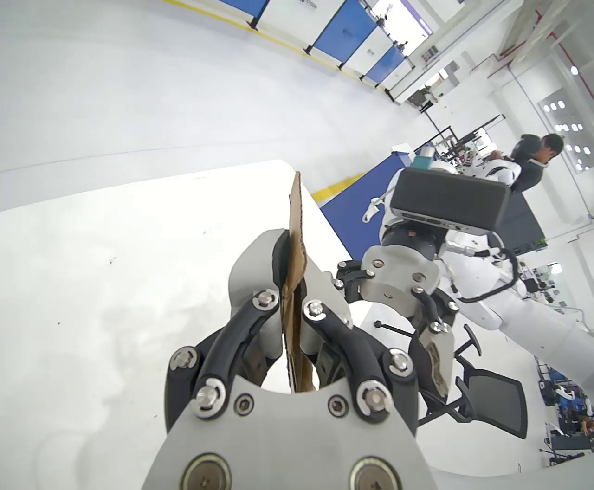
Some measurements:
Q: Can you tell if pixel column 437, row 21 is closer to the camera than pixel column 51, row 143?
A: No.
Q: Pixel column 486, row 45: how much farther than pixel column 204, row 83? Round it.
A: Pixel column 486, row 45 sits 10 feet further back.
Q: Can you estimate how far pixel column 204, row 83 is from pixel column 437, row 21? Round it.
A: Close to 20 feet.
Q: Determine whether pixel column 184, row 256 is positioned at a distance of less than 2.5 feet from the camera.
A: Yes.
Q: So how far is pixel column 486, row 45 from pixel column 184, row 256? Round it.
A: Looks like 27 feet.
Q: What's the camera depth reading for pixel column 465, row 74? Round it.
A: Looks like 17 feet.
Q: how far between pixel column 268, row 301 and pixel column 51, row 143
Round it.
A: Around 5 feet.
